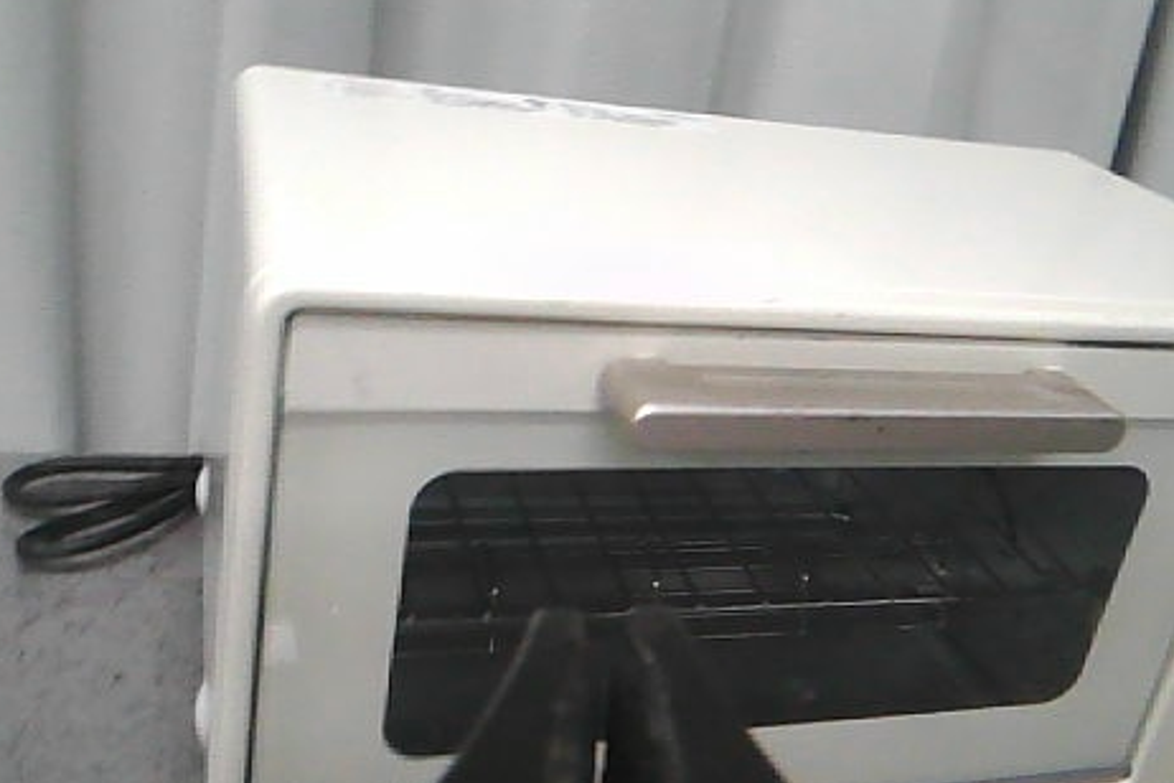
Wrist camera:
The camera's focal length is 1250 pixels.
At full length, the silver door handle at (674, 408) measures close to 0.13 metres.
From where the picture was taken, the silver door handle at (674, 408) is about 0.29 metres away.
